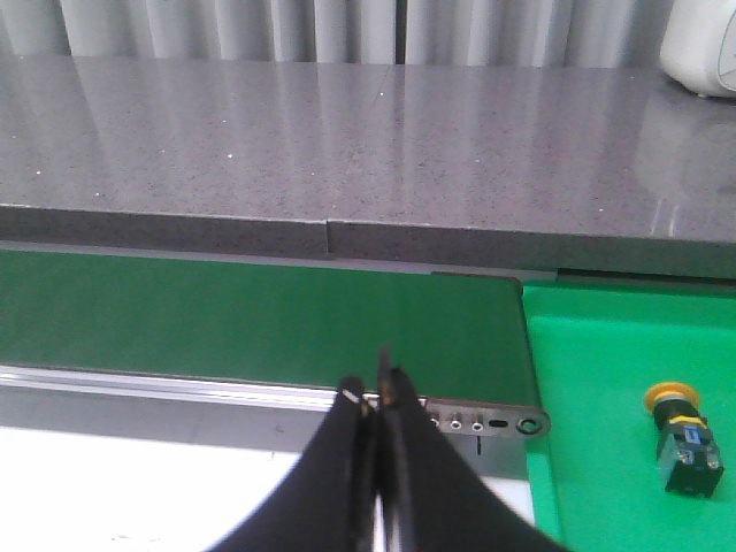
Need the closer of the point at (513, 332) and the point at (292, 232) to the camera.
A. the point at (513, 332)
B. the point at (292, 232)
A

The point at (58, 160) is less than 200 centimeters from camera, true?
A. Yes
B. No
A

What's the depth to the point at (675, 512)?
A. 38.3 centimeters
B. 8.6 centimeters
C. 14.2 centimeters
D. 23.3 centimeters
A

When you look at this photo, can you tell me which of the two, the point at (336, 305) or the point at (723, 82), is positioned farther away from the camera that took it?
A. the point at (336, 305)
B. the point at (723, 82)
B

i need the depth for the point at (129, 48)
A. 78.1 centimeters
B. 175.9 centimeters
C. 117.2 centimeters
C

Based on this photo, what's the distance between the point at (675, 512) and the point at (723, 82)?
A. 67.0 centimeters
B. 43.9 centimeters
A

